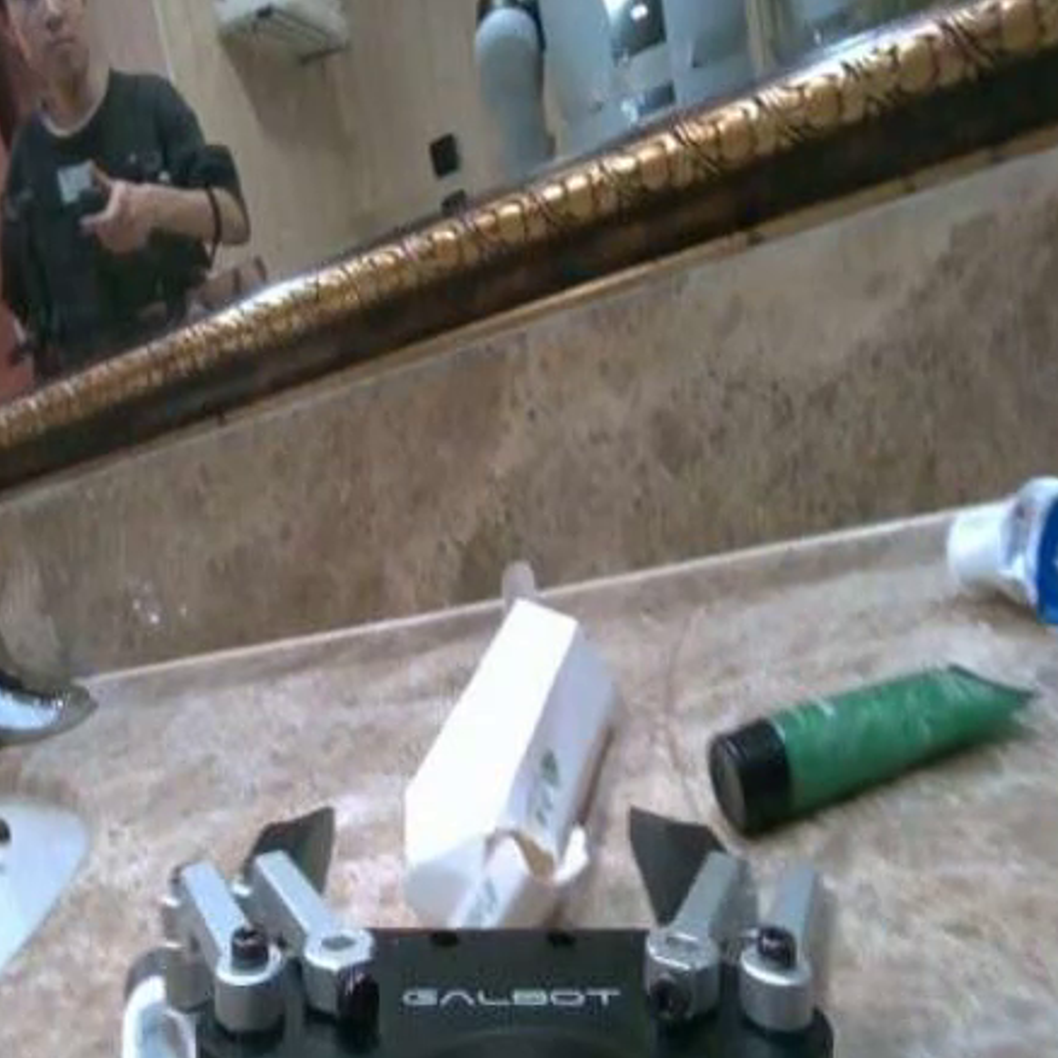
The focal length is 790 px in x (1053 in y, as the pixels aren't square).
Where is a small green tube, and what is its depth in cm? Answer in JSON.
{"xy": [788, 764], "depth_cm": 24.5}
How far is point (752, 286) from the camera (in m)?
0.410
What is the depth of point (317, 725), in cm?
43.2
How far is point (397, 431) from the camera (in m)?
0.501
